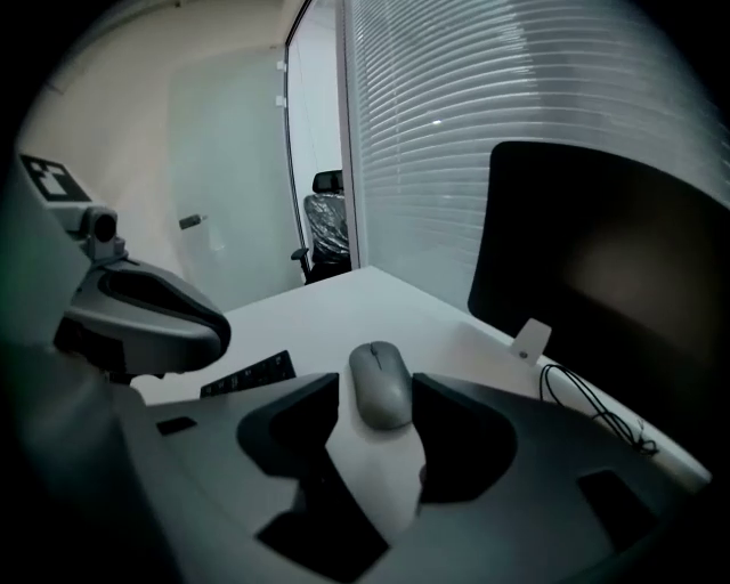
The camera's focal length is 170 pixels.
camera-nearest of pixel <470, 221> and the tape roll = not in this picture
